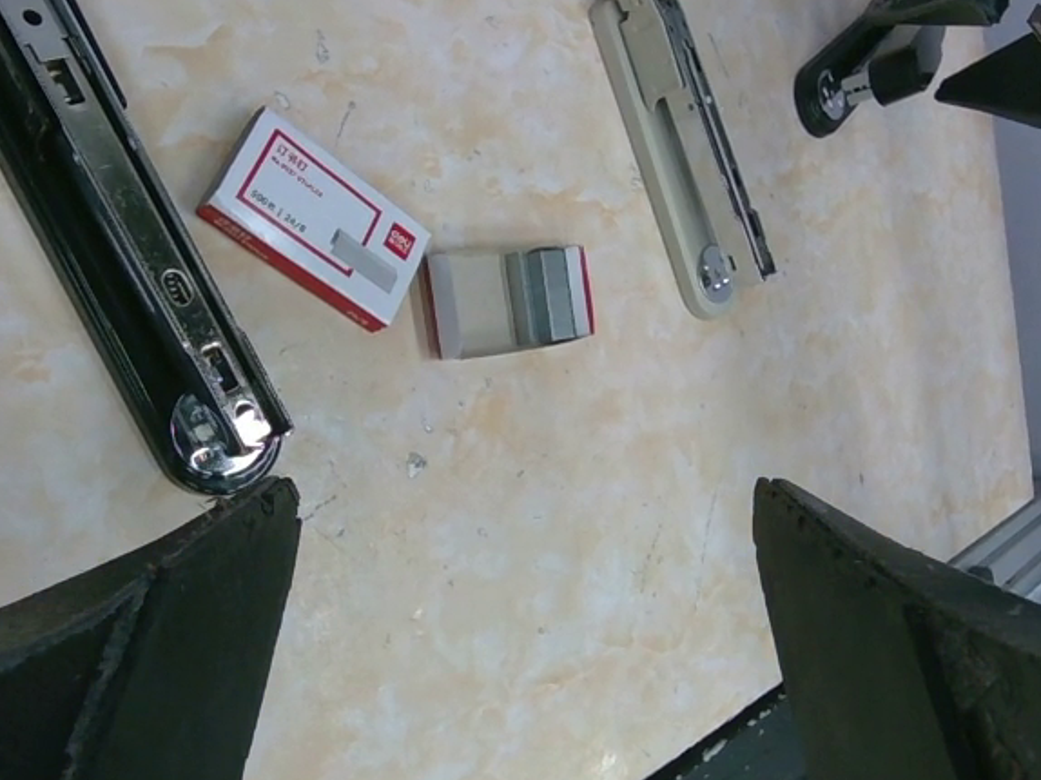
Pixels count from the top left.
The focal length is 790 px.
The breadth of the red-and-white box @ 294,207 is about 40 mm.
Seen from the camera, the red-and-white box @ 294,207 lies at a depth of 242 mm.
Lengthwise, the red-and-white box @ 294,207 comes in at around 67 mm.
